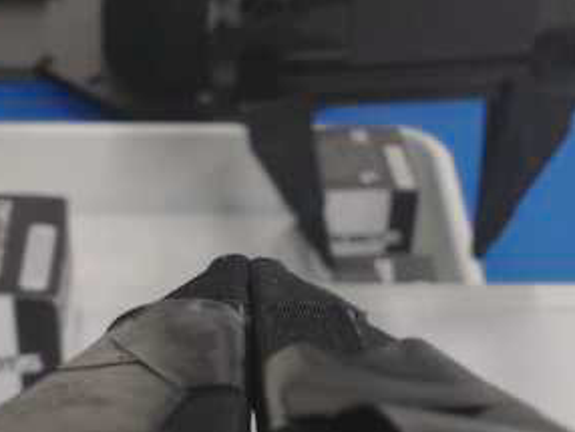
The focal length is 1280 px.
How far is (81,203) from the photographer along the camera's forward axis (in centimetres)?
66.4

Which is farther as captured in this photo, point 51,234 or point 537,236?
point 537,236

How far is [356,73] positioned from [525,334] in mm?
119

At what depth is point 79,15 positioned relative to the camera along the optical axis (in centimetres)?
81.6

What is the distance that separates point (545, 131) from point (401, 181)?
0.144 meters

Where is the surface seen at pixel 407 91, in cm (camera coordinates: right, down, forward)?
(4.2, -4.4, 45.2)

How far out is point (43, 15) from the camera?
2.761 ft

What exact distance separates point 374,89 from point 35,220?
0.126 metres

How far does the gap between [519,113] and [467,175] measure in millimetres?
233

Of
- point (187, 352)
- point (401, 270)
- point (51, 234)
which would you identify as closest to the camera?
point (187, 352)

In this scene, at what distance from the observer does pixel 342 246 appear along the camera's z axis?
0.617m

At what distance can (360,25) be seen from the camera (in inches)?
16.97

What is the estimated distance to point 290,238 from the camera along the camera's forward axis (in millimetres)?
645

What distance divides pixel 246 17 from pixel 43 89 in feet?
1.099

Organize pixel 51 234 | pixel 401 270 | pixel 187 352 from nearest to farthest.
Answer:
pixel 187 352 < pixel 51 234 < pixel 401 270

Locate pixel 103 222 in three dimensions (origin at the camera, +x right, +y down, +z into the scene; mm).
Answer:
(-94, 3, 655)

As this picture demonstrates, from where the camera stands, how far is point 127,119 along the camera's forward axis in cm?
72.3

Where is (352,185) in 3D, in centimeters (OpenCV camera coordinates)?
(3.1, -1.4, 60.2)

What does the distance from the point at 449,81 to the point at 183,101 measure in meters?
0.305

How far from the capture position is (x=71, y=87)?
748 millimetres

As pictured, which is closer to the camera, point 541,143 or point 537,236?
point 541,143

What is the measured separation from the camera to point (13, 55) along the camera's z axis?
0.793m
